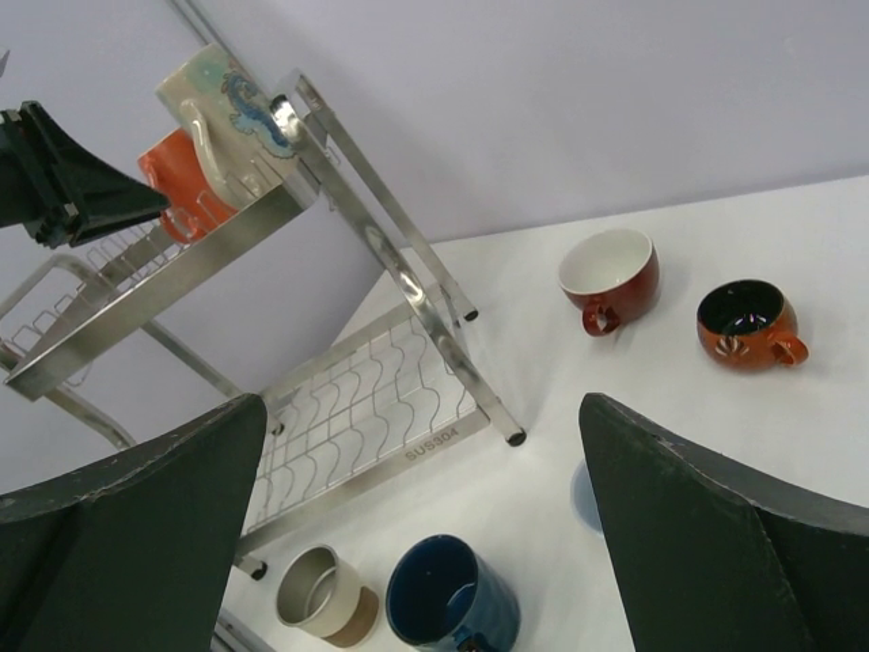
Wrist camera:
Please find the distance between the dark teal cup seen at (451, 603) and the gripper's fingertips. I need it in cm.
=> 41.3 cm.
